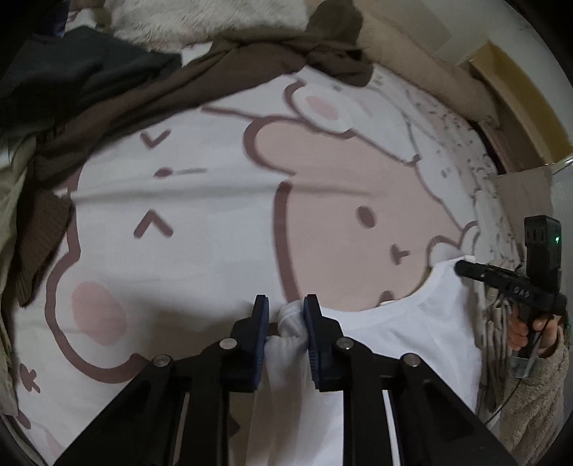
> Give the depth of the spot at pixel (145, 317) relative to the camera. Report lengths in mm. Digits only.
119
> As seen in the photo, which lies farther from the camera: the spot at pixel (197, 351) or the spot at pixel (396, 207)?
spot at pixel (396, 207)
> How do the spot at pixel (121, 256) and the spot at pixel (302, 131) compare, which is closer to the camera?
spot at pixel (121, 256)
